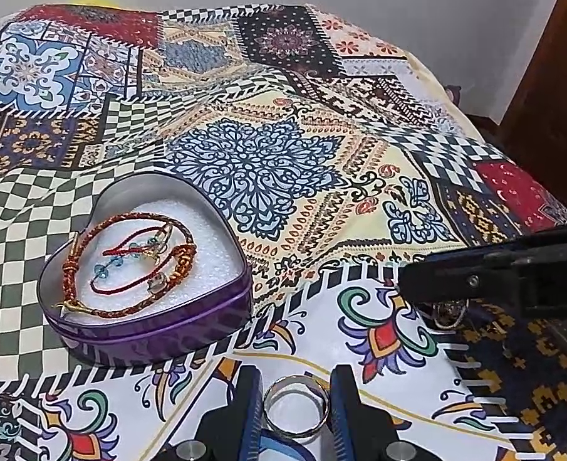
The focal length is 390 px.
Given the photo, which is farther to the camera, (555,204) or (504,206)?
(555,204)

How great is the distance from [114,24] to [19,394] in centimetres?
60.3

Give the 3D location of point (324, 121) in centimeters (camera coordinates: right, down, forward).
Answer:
(3.2, -8.8, 30.1)

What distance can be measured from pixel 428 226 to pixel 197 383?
156 millimetres

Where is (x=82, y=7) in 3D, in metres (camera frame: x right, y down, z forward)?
(-0.358, -0.411, 0.538)

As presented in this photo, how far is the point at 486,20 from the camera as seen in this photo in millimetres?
1503

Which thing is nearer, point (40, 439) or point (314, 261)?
point (40, 439)

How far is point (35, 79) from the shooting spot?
1.198 feet

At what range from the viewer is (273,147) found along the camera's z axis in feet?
0.917

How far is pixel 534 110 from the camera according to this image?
1652mm

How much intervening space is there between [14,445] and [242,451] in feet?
0.413

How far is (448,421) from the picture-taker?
0.402 ft

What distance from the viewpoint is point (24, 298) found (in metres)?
0.178

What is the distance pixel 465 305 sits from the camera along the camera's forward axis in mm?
172

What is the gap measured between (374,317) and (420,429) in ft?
0.166

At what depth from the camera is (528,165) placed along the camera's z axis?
1.709m

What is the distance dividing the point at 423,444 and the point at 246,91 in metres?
0.333

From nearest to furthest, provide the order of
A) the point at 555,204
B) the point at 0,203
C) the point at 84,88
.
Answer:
the point at 0,203
the point at 555,204
the point at 84,88

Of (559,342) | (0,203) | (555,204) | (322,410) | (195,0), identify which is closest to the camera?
(322,410)

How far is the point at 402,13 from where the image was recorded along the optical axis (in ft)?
4.609

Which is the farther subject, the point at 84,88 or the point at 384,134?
the point at 84,88

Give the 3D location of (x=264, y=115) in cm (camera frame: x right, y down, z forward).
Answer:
(-1.7, -10.1, 32.5)

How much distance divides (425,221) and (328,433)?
0.146 meters
